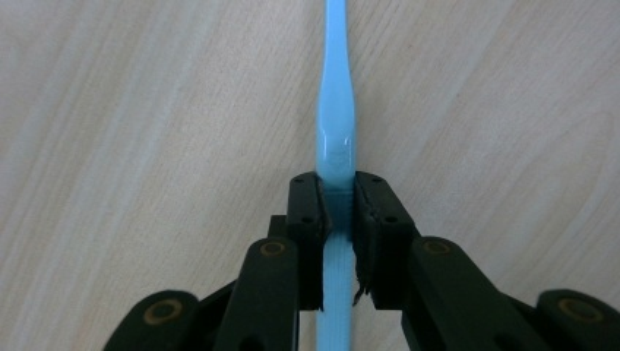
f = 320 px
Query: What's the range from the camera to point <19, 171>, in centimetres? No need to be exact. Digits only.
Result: 12
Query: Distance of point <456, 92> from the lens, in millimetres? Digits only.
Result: 108
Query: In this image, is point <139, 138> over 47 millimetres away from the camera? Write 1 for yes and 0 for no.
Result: 1
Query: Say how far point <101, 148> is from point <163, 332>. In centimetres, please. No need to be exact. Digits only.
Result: 9
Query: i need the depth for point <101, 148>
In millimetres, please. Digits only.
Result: 114
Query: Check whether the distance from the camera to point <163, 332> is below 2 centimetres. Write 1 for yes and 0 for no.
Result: 0
